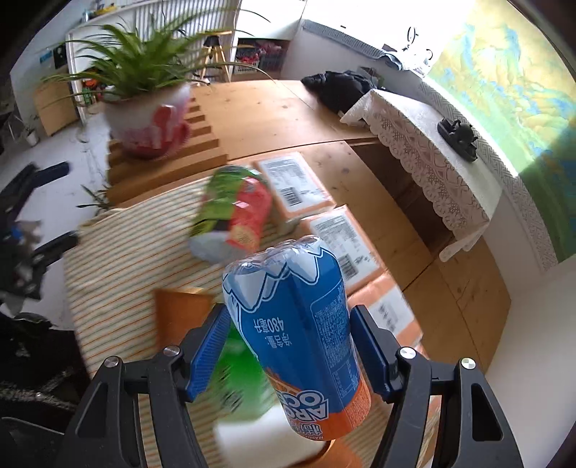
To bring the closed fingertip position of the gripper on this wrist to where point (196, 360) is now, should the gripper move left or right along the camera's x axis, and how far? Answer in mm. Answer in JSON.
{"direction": "left", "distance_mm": 37}

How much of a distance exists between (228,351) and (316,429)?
112 millimetres

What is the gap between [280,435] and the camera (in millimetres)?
151

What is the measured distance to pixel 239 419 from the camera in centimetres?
16.0

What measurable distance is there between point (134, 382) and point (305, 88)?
1.586 m

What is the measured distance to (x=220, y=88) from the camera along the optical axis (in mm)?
959

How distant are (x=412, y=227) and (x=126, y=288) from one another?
97.9 centimetres

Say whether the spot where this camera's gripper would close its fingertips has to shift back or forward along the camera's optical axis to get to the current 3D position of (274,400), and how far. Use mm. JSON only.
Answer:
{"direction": "forward", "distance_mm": 53}

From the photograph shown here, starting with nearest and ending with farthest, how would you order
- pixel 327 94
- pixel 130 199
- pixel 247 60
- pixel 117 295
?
pixel 117 295 < pixel 130 199 < pixel 327 94 < pixel 247 60

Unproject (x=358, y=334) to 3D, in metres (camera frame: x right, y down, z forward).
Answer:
(0.034, 0.042, 0.100)

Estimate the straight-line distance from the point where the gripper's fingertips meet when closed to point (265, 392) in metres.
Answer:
0.113

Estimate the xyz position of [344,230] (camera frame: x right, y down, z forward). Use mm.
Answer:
(74, -25, 289)

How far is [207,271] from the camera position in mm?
266

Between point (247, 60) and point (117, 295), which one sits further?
point (247, 60)

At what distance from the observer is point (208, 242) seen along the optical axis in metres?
0.214

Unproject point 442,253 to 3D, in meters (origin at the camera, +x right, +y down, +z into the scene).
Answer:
(0.593, 0.017, 0.708)

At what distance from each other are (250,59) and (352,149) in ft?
5.783

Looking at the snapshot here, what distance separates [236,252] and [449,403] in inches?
8.56

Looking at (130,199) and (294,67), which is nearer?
(130,199)

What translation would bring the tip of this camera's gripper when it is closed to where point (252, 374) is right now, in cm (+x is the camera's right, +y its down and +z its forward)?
(-3.4, 7.7, 4.8)

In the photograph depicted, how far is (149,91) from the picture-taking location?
212mm

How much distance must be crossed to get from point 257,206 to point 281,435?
0.237 m

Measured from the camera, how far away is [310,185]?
30.8cm

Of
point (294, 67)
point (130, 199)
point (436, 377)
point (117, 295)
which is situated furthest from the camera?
point (294, 67)

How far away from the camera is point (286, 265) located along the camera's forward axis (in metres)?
0.098

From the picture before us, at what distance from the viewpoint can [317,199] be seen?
0.984ft

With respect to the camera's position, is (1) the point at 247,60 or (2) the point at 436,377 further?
(1) the point at 247,60
